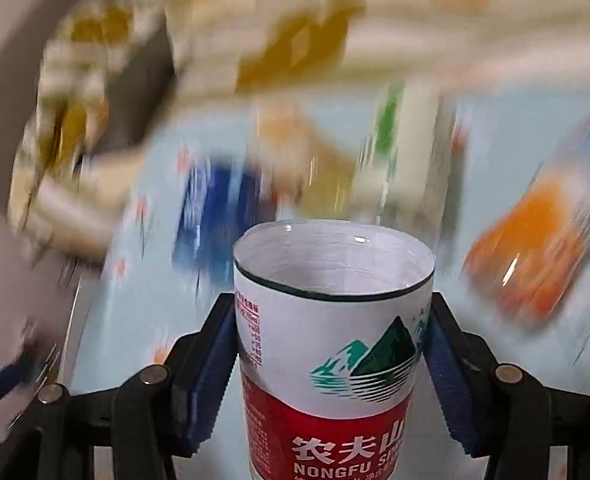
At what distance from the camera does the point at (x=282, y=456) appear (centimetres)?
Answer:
It's roughly 10.5 cm from the lens.
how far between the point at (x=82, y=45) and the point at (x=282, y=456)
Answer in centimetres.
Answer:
Roughly 131.7 cm.
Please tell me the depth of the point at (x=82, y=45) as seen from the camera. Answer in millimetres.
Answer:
The depth is 957 mm.
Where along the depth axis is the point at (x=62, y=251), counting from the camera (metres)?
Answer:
Around 1.237 m.
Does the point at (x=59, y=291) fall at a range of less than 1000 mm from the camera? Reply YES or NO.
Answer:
NO
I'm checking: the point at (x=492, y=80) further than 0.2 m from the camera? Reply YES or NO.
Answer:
YES
